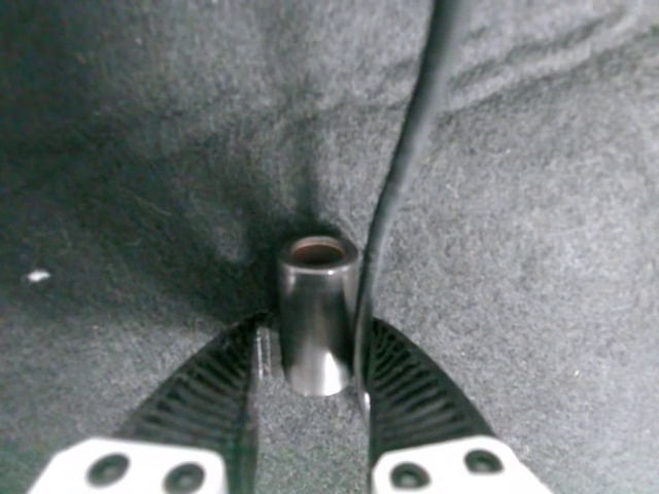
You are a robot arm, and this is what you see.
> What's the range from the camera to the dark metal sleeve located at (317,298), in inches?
Roughly 4.5 inches from the viewpoint.
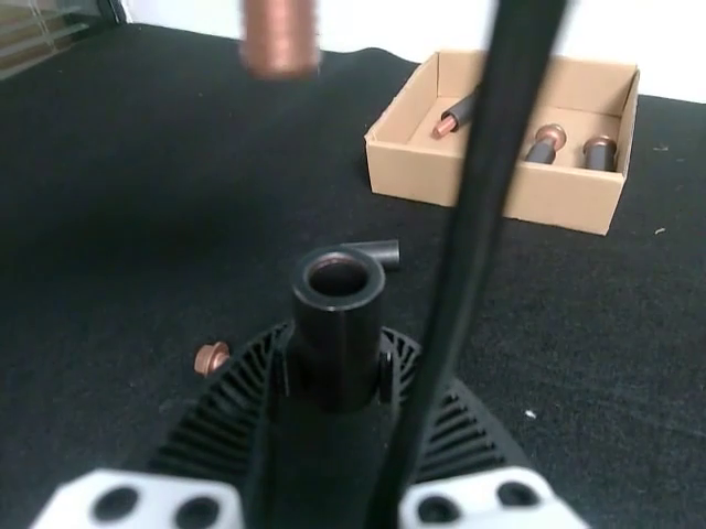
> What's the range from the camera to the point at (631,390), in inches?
Roughly 8.3 inches from the viewpoint.
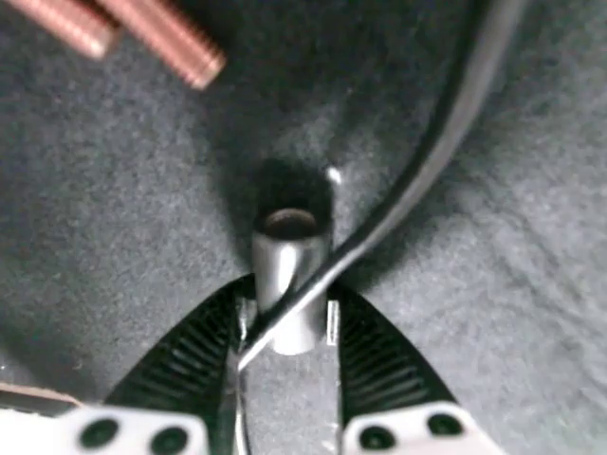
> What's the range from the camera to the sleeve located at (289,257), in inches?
Roughly 4.2 inches from the viewpoint.
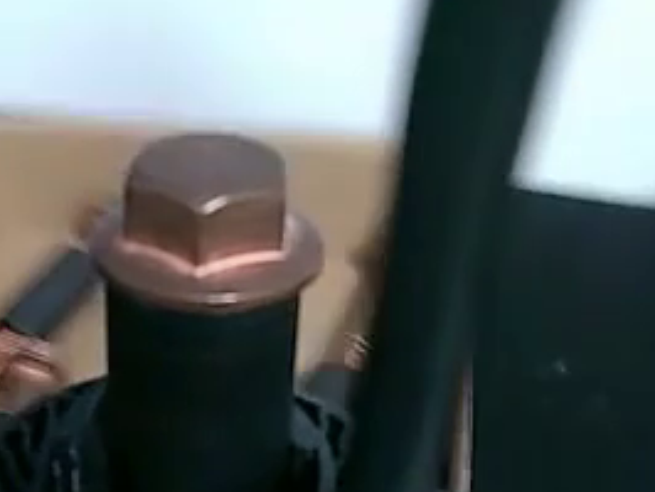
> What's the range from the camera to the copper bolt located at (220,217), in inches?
Roughly 3.9 inches from the viewpoint.
